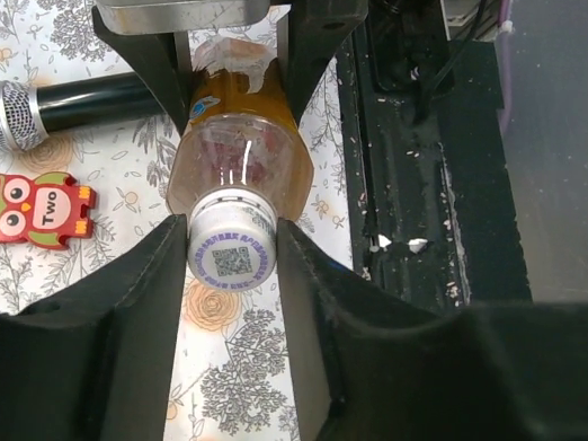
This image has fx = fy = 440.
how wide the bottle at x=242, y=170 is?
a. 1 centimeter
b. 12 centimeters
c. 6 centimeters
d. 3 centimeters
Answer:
c
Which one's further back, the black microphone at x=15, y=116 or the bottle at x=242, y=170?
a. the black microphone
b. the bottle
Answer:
a
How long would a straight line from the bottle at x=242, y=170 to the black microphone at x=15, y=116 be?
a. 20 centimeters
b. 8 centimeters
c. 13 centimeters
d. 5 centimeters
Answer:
a
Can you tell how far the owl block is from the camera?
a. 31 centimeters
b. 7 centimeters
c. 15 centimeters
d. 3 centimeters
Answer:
a
